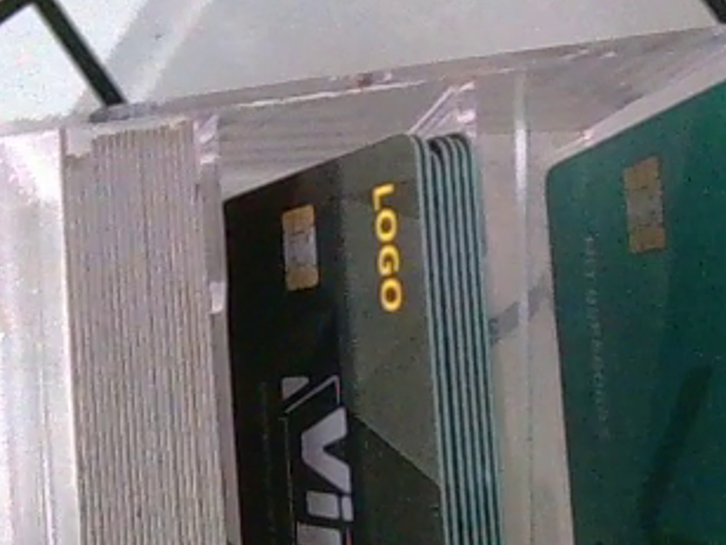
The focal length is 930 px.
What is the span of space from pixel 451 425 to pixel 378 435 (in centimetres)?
1.0

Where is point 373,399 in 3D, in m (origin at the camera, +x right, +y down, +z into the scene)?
(0.001, 0.014, 0.101)

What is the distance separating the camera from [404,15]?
17.2 centimetres

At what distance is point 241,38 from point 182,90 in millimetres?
14

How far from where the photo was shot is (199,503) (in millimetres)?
113

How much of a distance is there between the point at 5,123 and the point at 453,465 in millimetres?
120

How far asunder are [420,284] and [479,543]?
0.089 feet

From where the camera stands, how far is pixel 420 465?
0.10 metres

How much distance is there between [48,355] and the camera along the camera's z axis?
175mm

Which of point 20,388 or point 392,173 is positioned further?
point 20,388

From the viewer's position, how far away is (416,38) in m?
0.17

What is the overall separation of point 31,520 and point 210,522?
2.89 inches

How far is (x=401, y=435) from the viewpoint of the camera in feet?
0.32

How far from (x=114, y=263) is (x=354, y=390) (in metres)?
0.03

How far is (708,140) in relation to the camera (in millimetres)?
88

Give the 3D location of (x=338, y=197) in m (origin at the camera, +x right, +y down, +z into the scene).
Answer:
(-0.002, -0.008, 0.104)

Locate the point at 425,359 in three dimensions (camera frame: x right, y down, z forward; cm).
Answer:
(0.6, 0.9, 9.4)

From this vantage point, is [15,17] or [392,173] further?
[15,17]

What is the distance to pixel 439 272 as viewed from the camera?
0.304ft

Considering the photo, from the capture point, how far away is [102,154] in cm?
11.7
